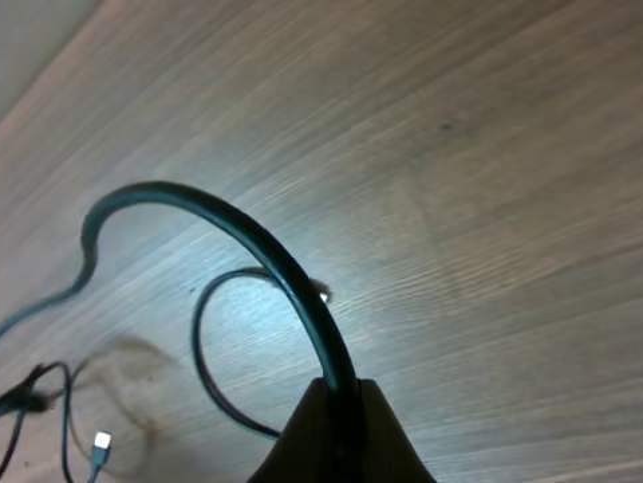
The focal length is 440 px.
Of the surface at x=366, y=397 and the surface at x=215, y=142, which lies nearer to the camera? Reply in plain English.
Answer: It looks like the surface at x=366, y=397 is nearer.
From where this photo was taken, how far away is the surface at x=555, y=407? Reply in plain English.
Answer: 26.2cm or so.
Range to the surface at x=181, y=181? Reply in plain English.
Answer: The depth is 39.1cm.
Camera-wise, the surface at x=578, y=416 or the surface at x=318, y=103, which is closer? Reply in plain English.
Answer: The surface at x=578, y=416 sits closer.
What is the depth value of the surface at x=472, y=141? Reply in plain English.
Answer: The surface at x=472, y=141 sits about 27.3cm away.
The surface at x=181, y=181 is how far from the surface at x=472, y=141? Reply in plain English.
Answer: 25.0cm or so.
